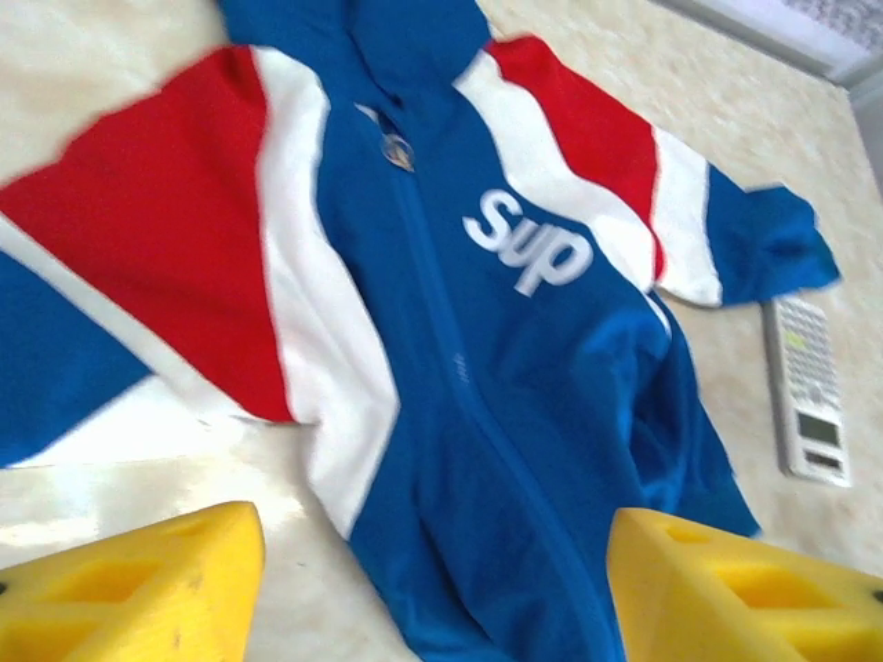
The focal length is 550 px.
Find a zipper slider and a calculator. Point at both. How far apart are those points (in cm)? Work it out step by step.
Zipper slider: at (396, 151), depth: about 35.0 cm
Calculator: at (807, 417), depth: about 46.8 cm
Offset in the image plane: about 39.8 cm
Depth offset = 46.8 - 35.0 = 11.8 cm
Distance = sqrt(offset in the image plane^2 + depth offset^2) = sqrt(39.8^2 + 11.8^2) = 41.5 cm
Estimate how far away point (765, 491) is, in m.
0.437
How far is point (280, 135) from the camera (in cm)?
28.5
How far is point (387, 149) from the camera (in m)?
0.347
